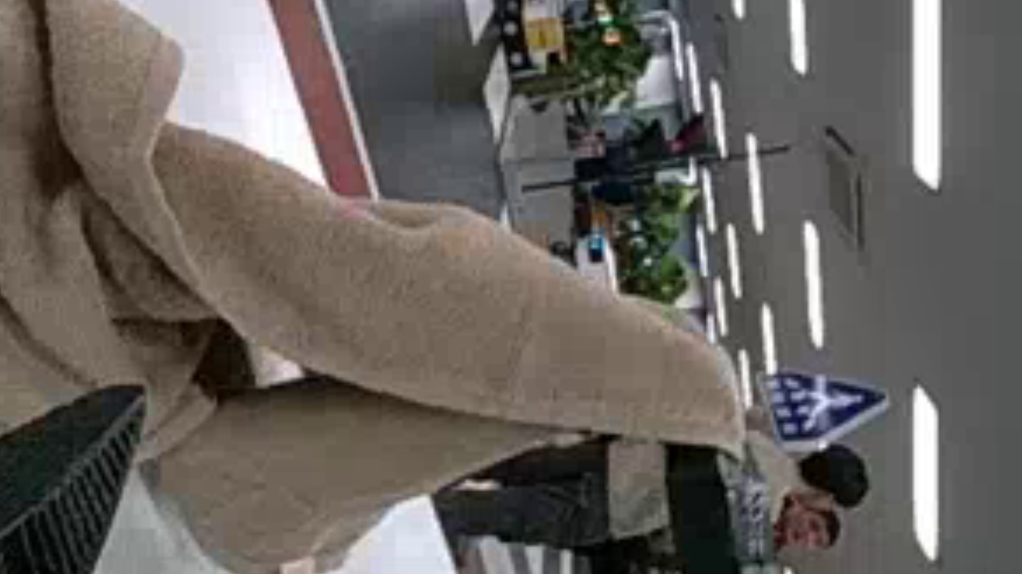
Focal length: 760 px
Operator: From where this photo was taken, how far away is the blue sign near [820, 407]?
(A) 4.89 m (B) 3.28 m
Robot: (B) 3.28 m
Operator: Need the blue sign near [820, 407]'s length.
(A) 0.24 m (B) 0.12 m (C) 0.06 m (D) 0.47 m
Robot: (D) 0.47 m
